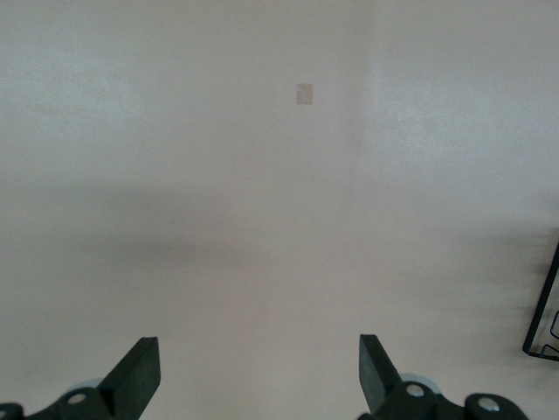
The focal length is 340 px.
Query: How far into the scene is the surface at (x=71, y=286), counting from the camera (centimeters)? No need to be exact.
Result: About 56 cm
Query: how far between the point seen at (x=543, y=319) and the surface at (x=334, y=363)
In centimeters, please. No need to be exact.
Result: About 37 cm
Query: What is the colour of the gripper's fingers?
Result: The gripper's fingers are black.
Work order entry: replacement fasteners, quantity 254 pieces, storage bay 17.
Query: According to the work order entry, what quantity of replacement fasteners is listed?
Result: 254 pieces
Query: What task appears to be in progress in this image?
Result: No specific task is evident.
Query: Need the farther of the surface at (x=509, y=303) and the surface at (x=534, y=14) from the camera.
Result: The surface at (x=509, y=303)
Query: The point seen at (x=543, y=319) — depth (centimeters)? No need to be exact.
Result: About 58 cm
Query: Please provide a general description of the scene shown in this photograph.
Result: The photograph shows a mostly empty, pale surface with soft shadows and a small, slightly darker rectangular mark near the top. Two dark gripper fingers extend into view from the bottom edge. Part of a black, frame-like object is visible at the right edge.
